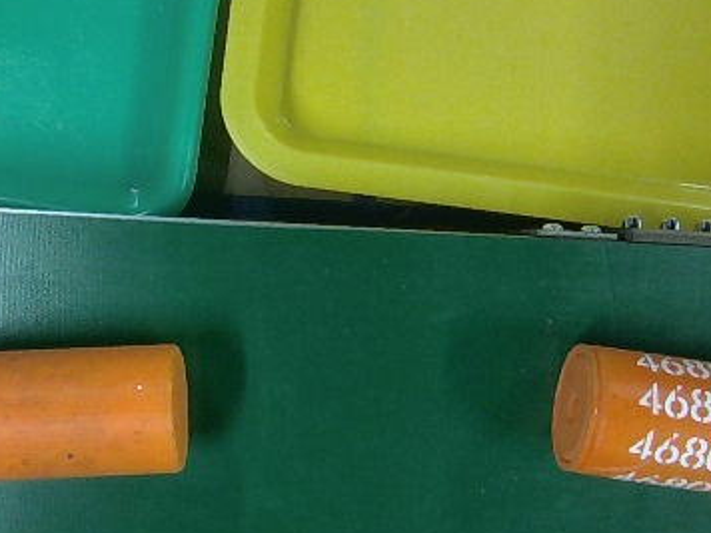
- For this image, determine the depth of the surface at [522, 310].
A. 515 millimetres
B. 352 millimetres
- B
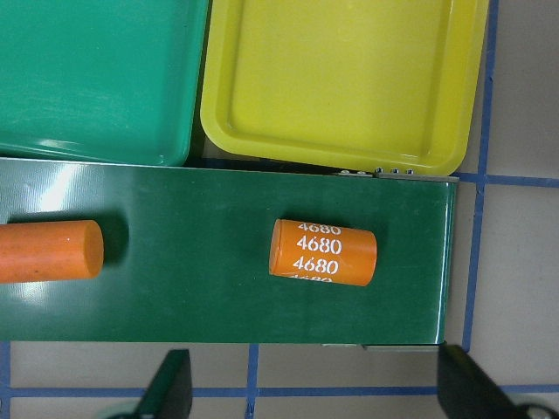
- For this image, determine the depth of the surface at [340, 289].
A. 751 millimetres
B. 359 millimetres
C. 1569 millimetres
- B
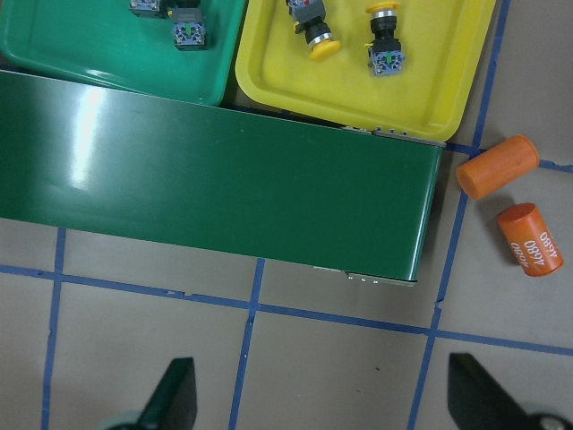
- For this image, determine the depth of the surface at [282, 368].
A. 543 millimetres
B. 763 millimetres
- A
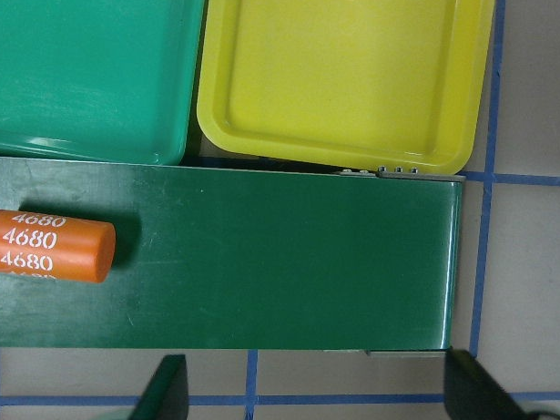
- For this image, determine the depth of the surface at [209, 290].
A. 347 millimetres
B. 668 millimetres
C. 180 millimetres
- A
